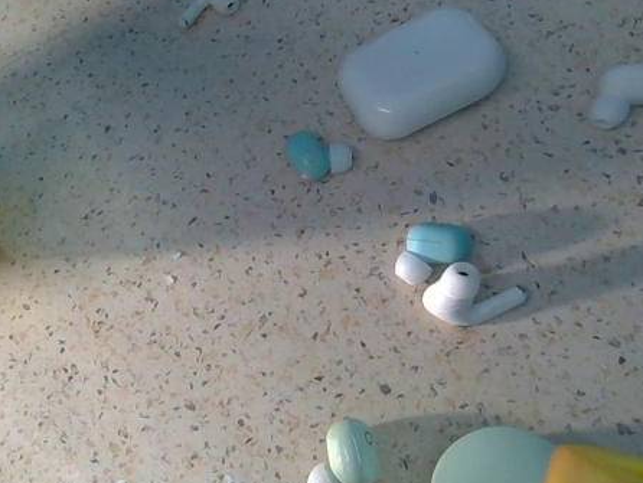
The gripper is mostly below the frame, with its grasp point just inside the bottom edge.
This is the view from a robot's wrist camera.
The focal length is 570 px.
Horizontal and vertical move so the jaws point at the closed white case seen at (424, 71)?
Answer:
6.2 centimetres to the right, 4.5 centimetres up
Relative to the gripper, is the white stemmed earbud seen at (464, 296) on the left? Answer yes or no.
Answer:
No
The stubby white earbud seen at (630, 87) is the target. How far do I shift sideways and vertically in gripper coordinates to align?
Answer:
13.1 centimetres to the right, 4.2 centimetres up
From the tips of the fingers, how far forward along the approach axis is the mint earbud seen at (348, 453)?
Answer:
6.2 centimetres
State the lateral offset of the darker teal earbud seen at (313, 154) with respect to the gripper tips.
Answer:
2.1 centimetres to the right
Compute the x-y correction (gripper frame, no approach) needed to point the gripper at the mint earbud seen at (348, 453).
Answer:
2.7 centimetres to the right, 5.5 centimetres down
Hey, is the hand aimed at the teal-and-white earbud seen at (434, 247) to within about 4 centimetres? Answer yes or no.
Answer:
No
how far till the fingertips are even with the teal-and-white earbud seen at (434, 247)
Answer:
10.8 centimetres
